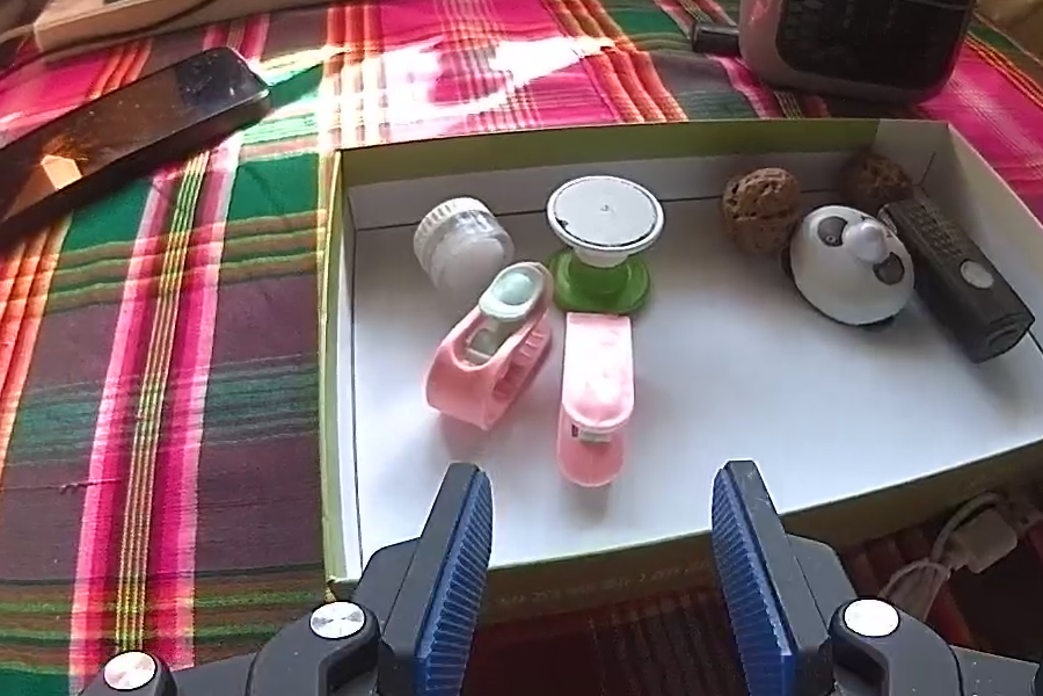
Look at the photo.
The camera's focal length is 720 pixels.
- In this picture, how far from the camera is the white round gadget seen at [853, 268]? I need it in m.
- 0.224 m from the camera.
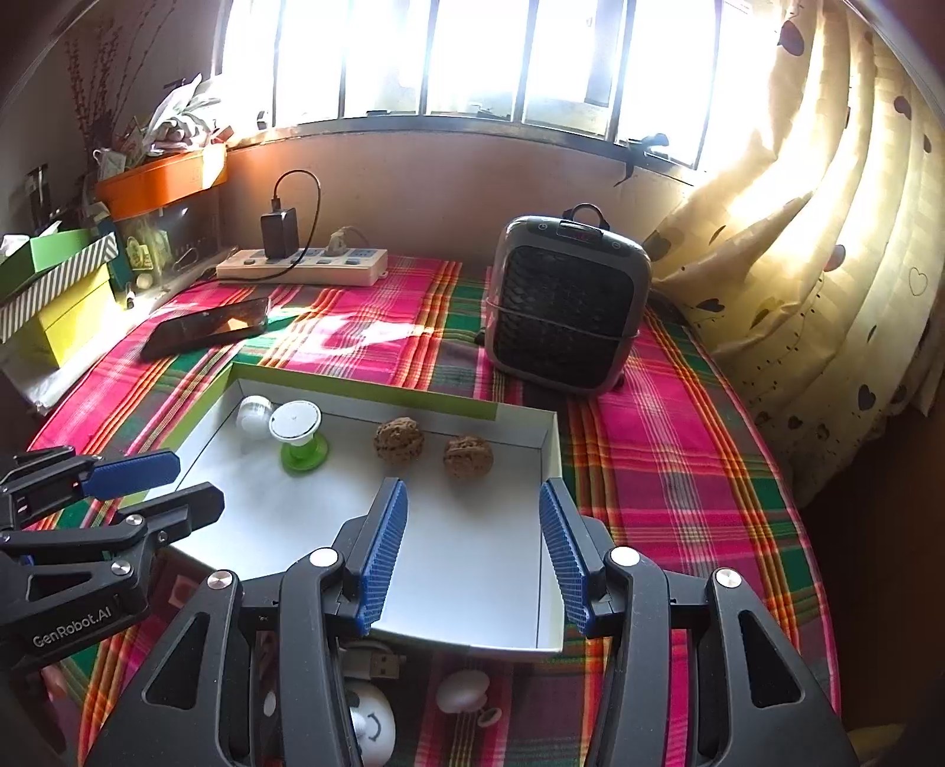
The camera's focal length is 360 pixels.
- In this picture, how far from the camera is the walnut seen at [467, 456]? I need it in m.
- 0.208 m from the camera.
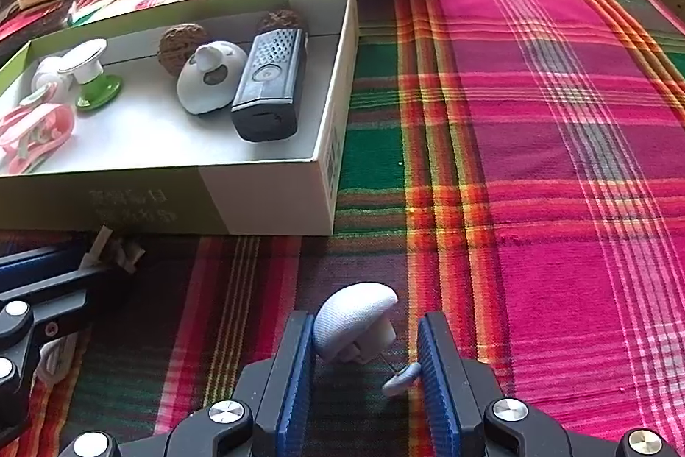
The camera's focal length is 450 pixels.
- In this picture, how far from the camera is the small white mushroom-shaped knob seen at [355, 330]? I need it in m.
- 0.108 m from the camera.
